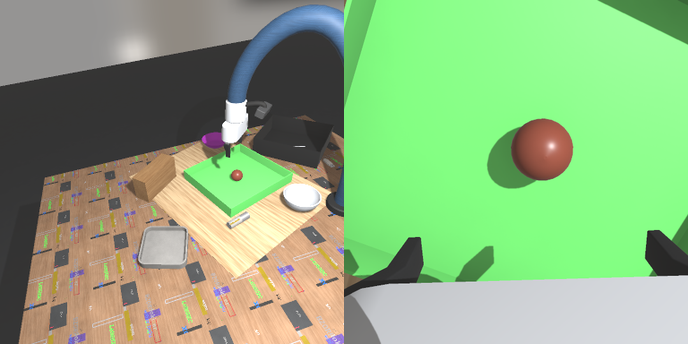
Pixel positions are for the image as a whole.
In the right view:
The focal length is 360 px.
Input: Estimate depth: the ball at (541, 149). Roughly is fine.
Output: 8 inches
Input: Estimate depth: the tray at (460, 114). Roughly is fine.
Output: 9 inches
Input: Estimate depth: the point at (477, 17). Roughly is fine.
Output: 9 inches
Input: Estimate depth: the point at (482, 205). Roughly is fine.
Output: 10 inches
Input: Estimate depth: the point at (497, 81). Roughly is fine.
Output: 9 inches
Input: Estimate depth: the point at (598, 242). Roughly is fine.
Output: 11 inches
